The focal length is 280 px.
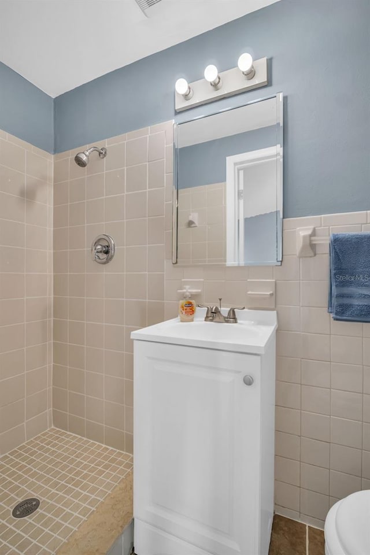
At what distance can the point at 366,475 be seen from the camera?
118 centimetres

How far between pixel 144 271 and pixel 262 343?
34.7 inches

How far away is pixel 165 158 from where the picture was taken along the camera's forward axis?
161 cm

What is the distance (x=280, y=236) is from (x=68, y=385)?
1.66 meters

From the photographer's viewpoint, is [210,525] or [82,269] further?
[82,269]

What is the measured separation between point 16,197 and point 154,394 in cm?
149

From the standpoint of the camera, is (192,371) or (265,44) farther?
(265,44)

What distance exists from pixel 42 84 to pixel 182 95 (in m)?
1.04

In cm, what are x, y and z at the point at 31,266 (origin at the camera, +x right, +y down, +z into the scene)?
(-101, -7, 187)

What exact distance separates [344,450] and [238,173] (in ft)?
4.42

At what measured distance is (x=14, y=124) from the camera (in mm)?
1779

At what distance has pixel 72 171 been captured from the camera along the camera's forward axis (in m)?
1.92

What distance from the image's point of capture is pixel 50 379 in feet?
6.56

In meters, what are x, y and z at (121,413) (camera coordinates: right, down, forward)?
(-0.39, 0.82, 1.72)

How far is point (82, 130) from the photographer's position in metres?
1.90

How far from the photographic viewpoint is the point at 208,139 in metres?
1.50

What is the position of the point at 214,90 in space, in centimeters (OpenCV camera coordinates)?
(15, -96, 147)

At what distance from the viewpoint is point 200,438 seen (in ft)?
3.36

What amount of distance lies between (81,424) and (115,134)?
1.88 m

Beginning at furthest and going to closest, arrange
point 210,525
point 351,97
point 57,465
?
1. point 57,465
2. point 351,97
3. point 210,525

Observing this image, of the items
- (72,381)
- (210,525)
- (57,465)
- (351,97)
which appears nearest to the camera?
(210,525)

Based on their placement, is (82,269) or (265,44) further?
(82,269)

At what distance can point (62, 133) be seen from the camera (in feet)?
6.52
